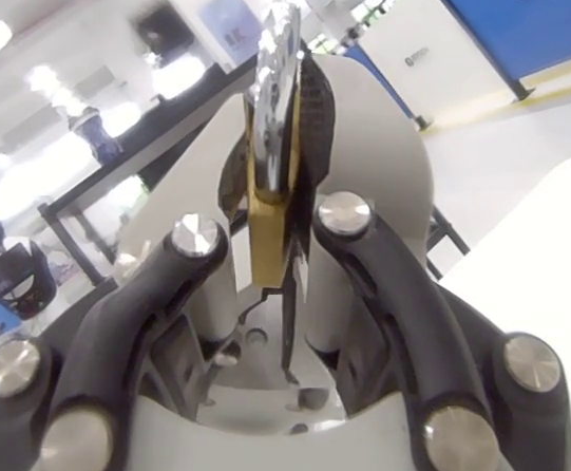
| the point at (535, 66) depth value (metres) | 3.16 |
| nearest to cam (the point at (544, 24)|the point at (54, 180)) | point at (544, 24) |
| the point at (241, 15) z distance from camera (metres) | 2.71 |
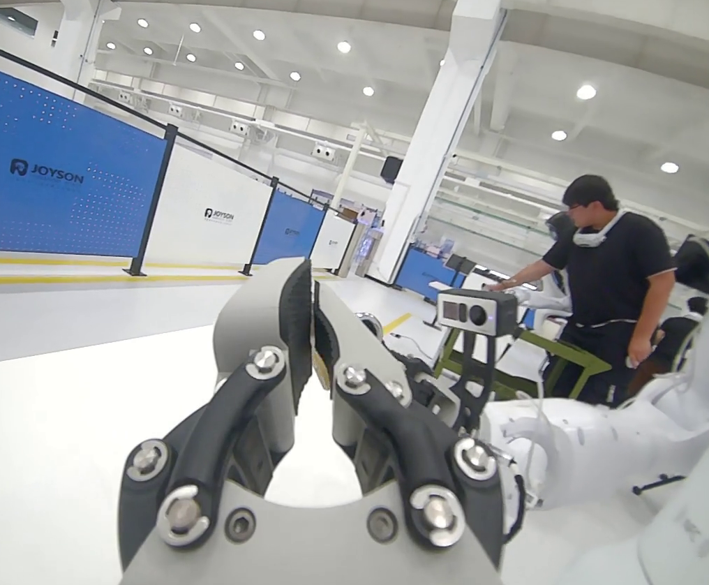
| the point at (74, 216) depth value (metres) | 1.88 |
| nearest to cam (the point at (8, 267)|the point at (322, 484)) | point at (322, 484) |
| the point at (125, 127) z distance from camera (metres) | 1.95 |
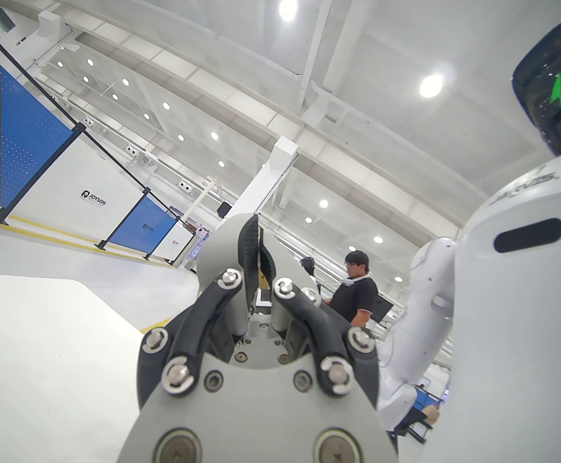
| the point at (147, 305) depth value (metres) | 2.43 |
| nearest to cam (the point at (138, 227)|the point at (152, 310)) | point at (152, 310) |
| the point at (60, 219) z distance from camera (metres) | 2.28 |
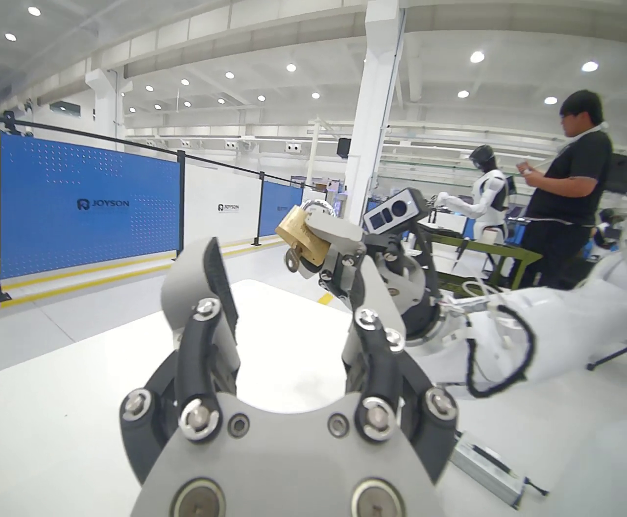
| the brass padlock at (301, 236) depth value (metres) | 0.19 |
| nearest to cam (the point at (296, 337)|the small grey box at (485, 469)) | point at (296, 337) |
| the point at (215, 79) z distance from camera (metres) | 5.86 |
